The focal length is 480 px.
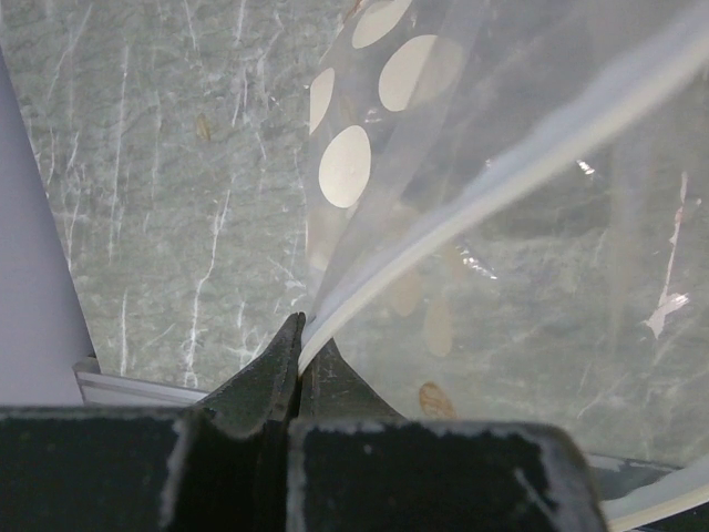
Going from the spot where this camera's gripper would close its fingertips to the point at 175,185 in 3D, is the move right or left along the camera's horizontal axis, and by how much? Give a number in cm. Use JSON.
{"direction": "left", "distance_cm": 13.3}

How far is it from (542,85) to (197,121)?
240 millimetres

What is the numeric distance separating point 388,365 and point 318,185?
0.155 m

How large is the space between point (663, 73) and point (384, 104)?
154 mm

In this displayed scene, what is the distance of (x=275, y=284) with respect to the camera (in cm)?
39.3

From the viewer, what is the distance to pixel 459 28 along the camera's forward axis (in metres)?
0.285

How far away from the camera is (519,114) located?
0.293 metres

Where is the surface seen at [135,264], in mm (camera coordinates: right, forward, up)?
(-203, 431, 2)

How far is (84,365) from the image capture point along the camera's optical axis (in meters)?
0.513

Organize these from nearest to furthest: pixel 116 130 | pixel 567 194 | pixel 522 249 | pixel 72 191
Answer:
pixel 567 194, pixel 522 249, pixel 116 130, pixel 72 191

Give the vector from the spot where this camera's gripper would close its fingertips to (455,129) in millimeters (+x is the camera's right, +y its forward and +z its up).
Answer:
(78, 157, 105)

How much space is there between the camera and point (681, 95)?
0.268 metres

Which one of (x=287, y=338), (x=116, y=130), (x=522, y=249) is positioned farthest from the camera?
(x=116, y=130)

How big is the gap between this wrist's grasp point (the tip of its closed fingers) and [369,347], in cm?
24.7

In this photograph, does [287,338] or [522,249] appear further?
[522,249]

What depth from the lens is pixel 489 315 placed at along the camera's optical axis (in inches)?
13.75

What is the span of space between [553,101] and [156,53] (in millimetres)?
277

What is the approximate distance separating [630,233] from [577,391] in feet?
0.400

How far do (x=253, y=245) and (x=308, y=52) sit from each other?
0.152 m

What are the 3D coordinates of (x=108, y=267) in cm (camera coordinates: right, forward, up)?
(-23.6, 44.4, -0.2)

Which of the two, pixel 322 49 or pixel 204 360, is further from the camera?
pixel 204 360

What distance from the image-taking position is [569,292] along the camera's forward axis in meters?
0.326

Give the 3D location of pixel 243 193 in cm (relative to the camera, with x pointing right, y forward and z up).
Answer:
(-8.7, 37.0, 5.7)

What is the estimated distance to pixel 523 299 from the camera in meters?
0.338

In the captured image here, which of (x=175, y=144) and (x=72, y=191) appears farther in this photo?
(x=72, y=191)

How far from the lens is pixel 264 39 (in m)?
0.321

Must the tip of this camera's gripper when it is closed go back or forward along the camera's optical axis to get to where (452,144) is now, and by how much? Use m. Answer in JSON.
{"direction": "forward", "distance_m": 0.161}
